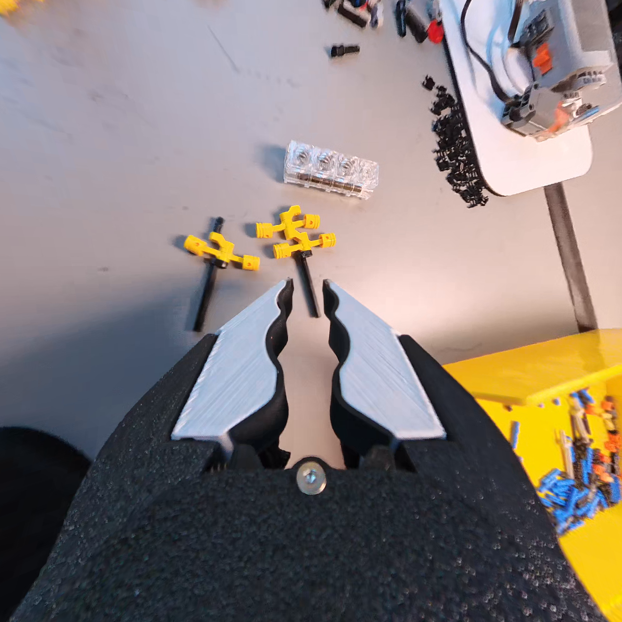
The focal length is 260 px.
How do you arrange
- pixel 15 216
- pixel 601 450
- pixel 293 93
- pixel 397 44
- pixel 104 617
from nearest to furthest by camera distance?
pixel 104 617
pixel 15 216
pixel 293 93
pixel 397 44
pixel 601 450

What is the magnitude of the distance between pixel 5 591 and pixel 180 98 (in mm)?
276

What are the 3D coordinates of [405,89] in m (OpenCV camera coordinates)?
(0.079, -0.185, 0.218)

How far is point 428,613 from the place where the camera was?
0.122 ft

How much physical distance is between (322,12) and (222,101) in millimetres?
111

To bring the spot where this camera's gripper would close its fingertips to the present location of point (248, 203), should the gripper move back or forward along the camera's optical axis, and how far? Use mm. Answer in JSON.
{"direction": "forward", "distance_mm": 26}

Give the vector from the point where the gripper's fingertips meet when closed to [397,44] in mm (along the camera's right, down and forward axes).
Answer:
(71, -206, 63)

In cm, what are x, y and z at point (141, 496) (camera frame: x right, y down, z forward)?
(-3.4, 3.7, 5.2)

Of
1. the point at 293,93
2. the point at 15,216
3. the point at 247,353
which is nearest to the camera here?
the point at 247,353

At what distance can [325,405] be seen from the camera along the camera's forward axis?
0.19 meters

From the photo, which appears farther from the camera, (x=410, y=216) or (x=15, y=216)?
(x=410, y=216)

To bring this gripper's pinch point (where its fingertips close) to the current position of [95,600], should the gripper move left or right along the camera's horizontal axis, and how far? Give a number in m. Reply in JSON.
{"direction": "left", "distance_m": 0.031}

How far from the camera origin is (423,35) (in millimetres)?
217

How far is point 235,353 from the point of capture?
87 millimetres

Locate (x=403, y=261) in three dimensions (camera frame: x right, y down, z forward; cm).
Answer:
(7.6, -4.1, 21.5)

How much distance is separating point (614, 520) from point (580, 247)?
10.89 inches

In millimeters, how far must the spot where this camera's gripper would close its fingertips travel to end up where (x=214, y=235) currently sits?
71

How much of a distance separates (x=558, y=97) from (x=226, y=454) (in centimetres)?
36.5

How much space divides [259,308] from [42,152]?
0.16 metres

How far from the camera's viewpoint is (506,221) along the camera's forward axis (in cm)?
25.0

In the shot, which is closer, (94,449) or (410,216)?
(94,449)

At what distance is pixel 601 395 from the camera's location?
0.913ft

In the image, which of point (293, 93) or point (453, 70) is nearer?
point (293, 93)

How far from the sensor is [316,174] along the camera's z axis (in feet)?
0.57

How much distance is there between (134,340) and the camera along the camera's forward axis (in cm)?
15.7

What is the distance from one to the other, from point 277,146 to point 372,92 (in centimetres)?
9.6

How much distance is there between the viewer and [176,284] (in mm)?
165
